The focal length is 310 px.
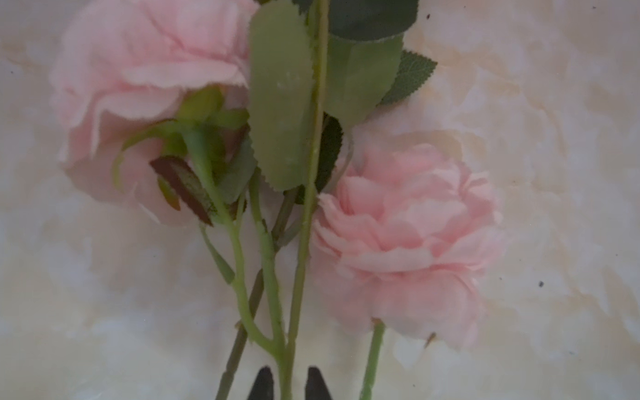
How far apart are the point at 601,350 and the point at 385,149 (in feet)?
0.456

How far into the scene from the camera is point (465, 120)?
0.158 meters

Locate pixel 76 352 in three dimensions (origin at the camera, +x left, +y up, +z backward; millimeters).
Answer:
(95, -55, -109)

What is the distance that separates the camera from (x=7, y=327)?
0.104 meters

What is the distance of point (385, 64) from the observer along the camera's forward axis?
0.125 m

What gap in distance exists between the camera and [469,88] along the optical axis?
16.1 cm

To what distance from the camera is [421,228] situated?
93 mm

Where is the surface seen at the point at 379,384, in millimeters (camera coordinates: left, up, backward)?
(-25, -75, -136)

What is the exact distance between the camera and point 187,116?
0.086 meters

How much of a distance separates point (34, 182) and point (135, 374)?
82 millimetres

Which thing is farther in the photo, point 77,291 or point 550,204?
point 550,204

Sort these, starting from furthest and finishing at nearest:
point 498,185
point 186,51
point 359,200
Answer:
point 498,185
point 359,200
point 186,51

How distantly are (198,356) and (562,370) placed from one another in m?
0.168

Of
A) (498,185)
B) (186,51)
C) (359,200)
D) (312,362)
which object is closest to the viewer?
(186,51)

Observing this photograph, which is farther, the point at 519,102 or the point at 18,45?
the point at 519,102

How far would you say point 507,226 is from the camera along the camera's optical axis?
15.8 cm

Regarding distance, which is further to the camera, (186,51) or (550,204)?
(550,204)

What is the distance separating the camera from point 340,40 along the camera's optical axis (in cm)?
11.1

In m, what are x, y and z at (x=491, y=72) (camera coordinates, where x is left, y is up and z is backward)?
(-0.083, 0.058, -0.165)

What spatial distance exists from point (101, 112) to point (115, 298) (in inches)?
3.03

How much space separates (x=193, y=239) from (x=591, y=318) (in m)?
0.192

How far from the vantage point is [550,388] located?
0.509 ft
